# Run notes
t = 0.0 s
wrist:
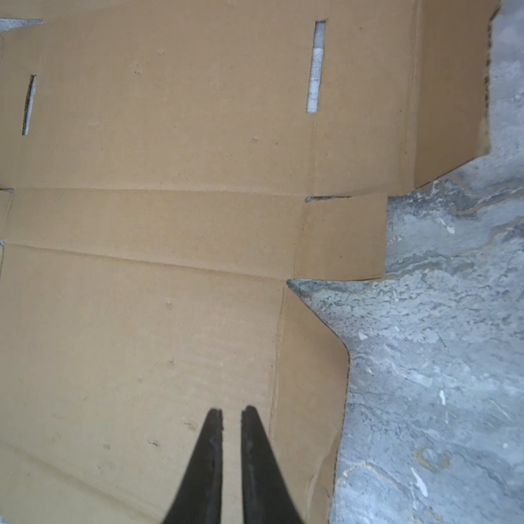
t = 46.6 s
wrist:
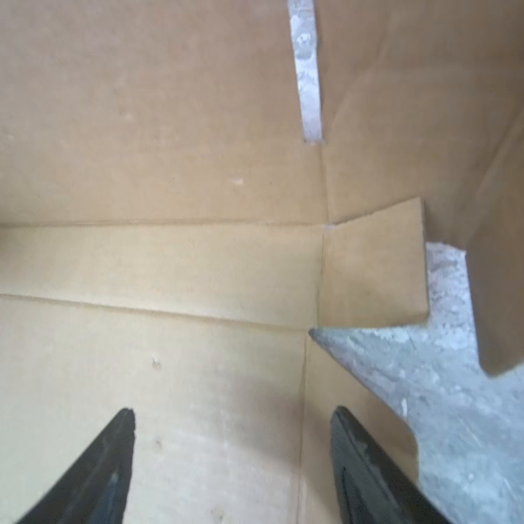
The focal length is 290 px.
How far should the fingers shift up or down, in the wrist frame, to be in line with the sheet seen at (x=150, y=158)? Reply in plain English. In the wrist camera image, the vertical offset of the sheet seen at (x=150, y=158) from the gripper's pointing line is 0.065 metres up.
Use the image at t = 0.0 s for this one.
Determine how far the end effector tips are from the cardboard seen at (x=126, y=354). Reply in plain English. The gap from the gripper tips to the cardboard seen at (x=126, y=354) is around 0.148 metres.
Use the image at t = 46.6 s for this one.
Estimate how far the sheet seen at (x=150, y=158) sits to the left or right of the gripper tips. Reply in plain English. Relative to the jaws, the side-to-side position of the sheet seen at (x=150, y=158) is 0.034 metres left.
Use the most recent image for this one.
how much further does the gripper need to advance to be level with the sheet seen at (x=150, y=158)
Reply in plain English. The forward offset of the sheet seen at (x=150, y=158) from the gripper's fingertips along the approach axis is 0.073 metres.
